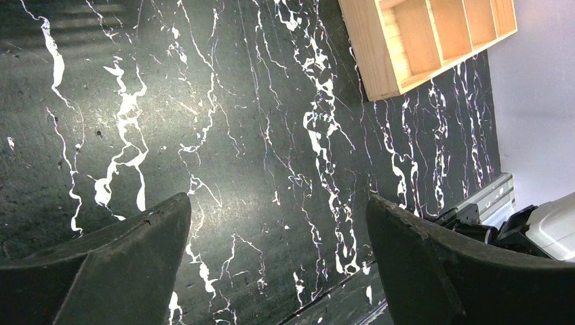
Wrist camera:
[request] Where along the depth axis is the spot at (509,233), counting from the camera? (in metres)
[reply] 0.422 metres, roughly.
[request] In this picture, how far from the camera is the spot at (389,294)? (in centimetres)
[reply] Its depth is about 11.7 centimetres.
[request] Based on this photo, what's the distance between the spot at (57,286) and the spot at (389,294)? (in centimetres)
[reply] ~11.0 centimetres
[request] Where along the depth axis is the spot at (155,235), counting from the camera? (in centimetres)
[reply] 10.7 centimetres or so.
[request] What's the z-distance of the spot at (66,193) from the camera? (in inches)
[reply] Estimated at 8.3 inches.
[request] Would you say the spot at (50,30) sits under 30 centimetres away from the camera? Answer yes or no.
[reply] yes
